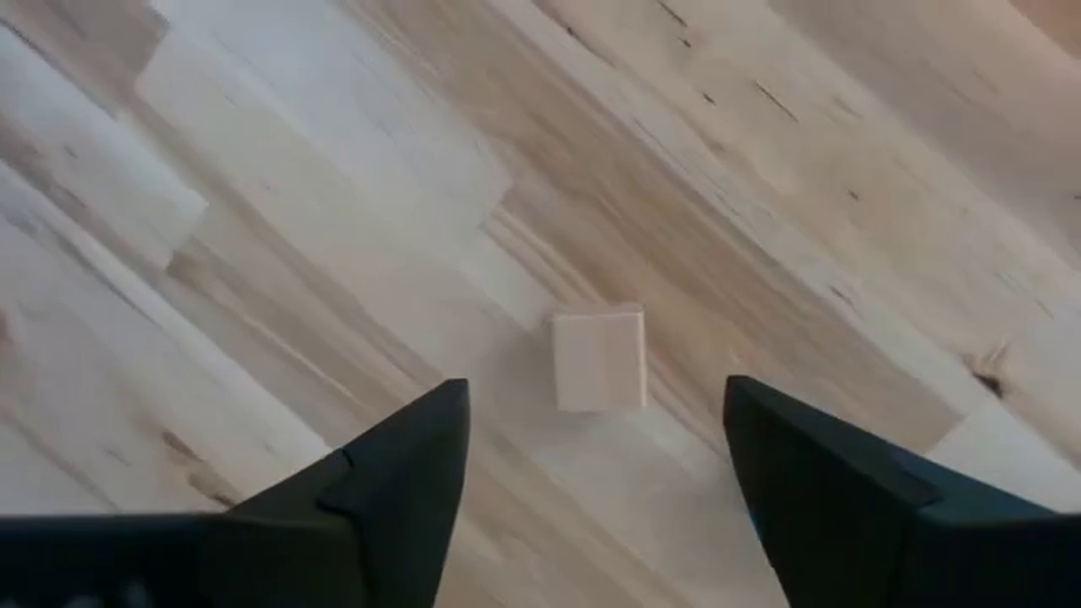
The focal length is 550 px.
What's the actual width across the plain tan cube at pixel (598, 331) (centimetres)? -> approximately 2.7 cm
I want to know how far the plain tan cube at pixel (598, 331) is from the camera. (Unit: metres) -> approximately 0.169 m
